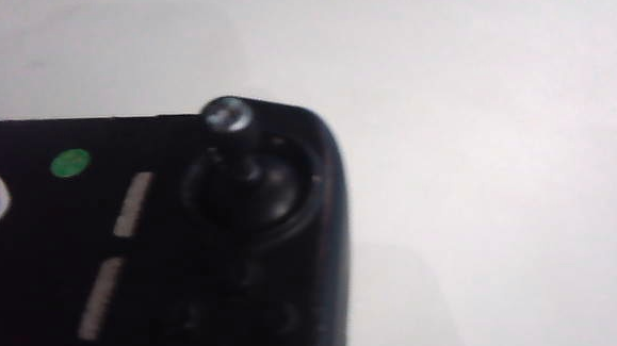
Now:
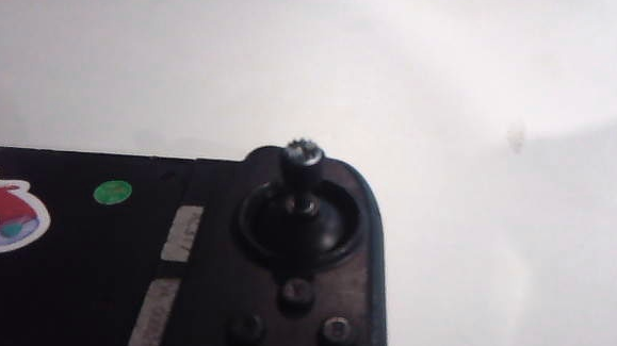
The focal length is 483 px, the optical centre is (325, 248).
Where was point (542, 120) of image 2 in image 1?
out of view
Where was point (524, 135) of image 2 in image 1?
out of view
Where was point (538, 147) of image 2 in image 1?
out of view
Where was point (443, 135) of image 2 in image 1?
out of view
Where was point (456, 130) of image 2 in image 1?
out of view
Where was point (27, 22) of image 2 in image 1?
out of view
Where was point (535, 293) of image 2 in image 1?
out of view
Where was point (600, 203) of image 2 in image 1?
out of view
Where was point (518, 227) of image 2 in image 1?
out of view
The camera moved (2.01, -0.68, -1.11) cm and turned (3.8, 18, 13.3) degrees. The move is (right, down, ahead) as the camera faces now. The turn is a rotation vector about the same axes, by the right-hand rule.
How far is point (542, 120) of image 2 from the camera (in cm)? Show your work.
Same point in image 1: out of view, so can't triangulate
Depth by eye ≈ 20.1 cm
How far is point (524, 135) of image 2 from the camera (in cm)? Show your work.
Same point in image 1: out of view, so can't triangulate
Depth by eye ≈ 19.6 cm
